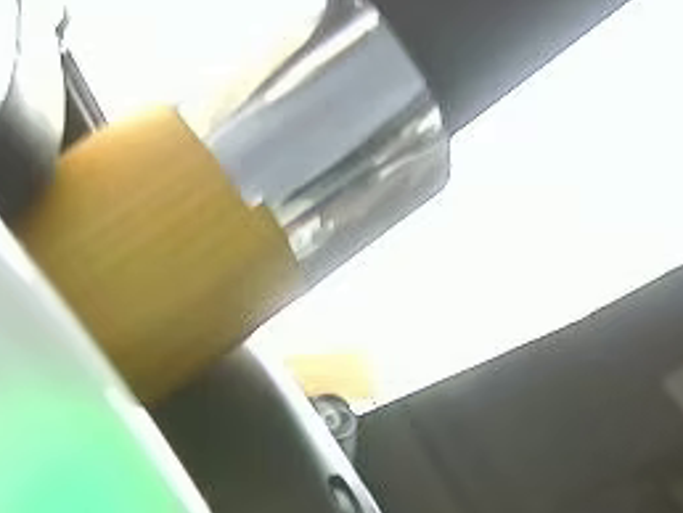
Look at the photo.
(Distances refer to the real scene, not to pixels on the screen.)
> Based on this photo, what's the distance between point (x=446, y=308) and point (x=530, y=207)? Roughly is fine.
0.10 metres.
> What depth would a depth sensor at the camera report for point (x=446, y=308)? Roughly is fine.
0.63 metres.
> Can you estimate how far point (x=573, y=162) is from point (x=480, y=236)? Roughly is fine.
0.07 metres.
> please estimate depth for point (x=480, y=236)
Roughly is fine.
0.59 metres.
> Point (x=663, y=19) is how far from the camera? Roughly is fine.
0.51 metres.
> the depth at point (x=422, y=337)? Roughly is fine.
0.65 metres.
> Is point (x=573, y=162) less than 0.3 metres out from the lens? True or false?
False.
